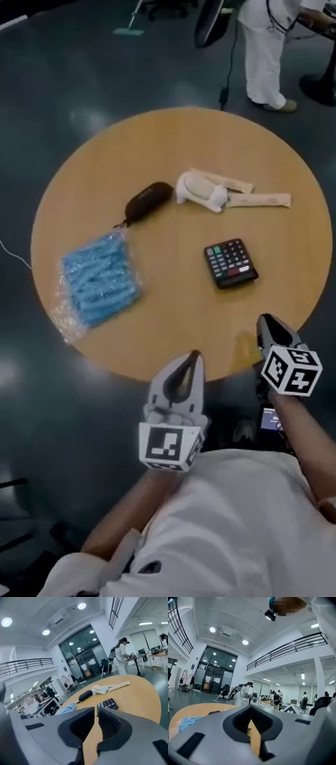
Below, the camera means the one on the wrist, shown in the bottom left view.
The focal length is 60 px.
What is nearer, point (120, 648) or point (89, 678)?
point (120, 648)

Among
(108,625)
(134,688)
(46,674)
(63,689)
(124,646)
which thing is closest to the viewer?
(134,688)

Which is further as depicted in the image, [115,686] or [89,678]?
[89,678]

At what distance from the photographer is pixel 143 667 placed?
1.471 m

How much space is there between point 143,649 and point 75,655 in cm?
551.0

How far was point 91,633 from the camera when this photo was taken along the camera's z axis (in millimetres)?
3800

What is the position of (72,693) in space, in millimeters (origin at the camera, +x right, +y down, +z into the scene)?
(-808, 870, 3992)

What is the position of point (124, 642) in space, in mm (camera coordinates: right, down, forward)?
(1030, -1049, 1093)

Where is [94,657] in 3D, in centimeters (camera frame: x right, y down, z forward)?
(78.9, -191.9, 434.5)

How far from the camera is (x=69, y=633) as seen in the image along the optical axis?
3.993m

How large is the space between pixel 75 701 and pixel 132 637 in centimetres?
548.9

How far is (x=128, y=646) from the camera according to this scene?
3.022 metres

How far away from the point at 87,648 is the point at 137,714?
5010 mm

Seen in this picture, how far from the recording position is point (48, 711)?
6.505 feet

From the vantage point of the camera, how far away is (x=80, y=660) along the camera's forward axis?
188.15 inches

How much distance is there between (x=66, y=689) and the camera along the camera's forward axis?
5.003 m

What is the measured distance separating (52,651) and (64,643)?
1419 mm

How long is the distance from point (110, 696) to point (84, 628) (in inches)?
224.86

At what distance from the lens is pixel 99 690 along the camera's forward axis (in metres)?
0.522

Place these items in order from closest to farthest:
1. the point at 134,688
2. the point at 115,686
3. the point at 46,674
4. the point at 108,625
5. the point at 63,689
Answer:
the point at 134,688, the point at 115,686, the point at 108,625, the point at 46,674, the point at 63,689

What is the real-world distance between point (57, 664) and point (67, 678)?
1.700m

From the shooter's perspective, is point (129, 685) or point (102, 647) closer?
point (129, 685)

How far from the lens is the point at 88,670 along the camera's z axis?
4818mm
